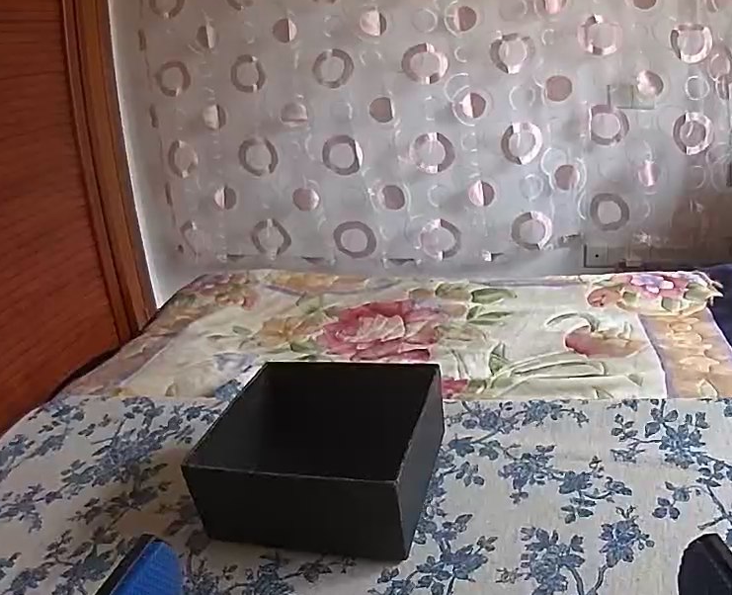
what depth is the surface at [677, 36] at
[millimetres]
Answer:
1767 mm
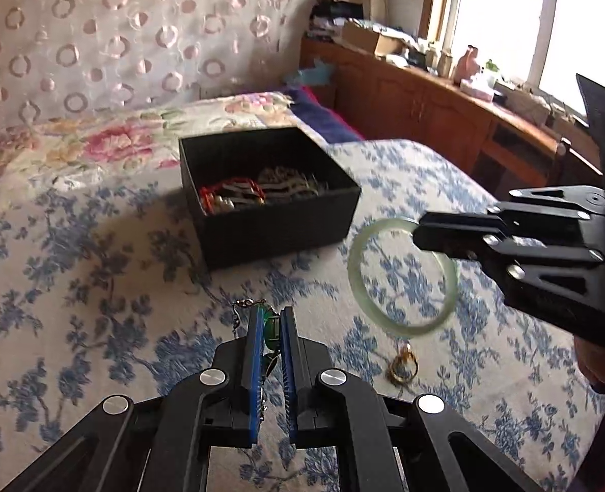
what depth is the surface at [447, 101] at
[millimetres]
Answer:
1232 mm
